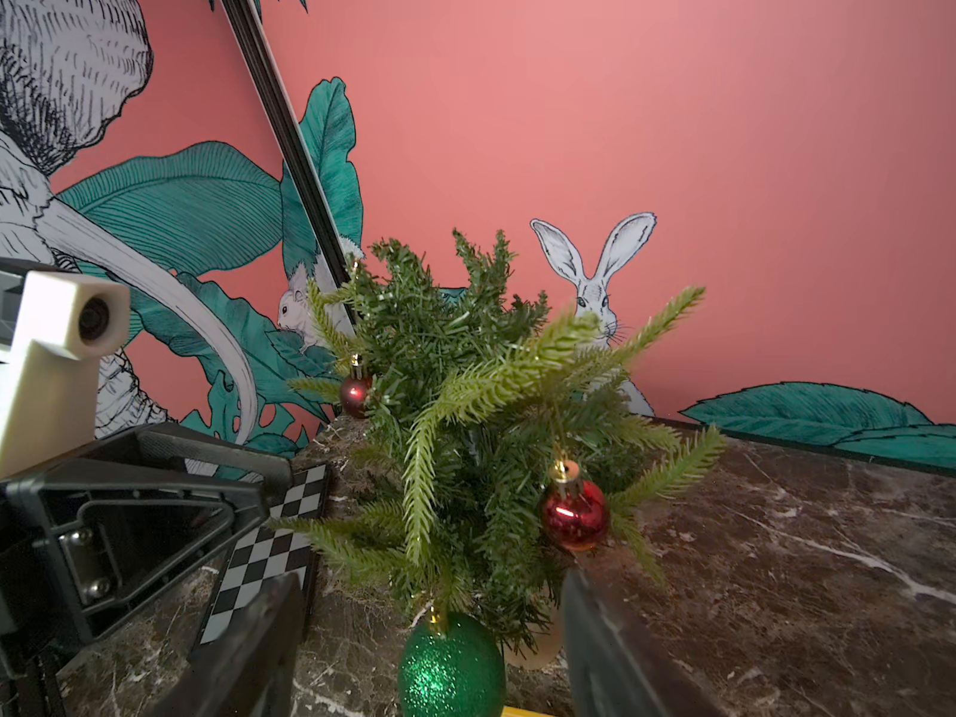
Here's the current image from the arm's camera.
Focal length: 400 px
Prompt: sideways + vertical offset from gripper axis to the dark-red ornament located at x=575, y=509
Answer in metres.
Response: 0.058 metres right, 0.027 metres down.

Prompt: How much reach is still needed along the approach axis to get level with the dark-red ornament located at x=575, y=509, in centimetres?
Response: 5.5 centimetres.

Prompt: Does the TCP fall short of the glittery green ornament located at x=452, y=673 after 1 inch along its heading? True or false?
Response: True.

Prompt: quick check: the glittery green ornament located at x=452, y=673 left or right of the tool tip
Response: Right.

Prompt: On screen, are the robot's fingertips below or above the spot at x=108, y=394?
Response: Below.

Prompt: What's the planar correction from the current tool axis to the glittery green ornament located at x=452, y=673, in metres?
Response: 0.012 metres right, 0.124 metres down.

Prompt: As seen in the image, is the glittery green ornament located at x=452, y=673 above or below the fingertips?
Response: Below.

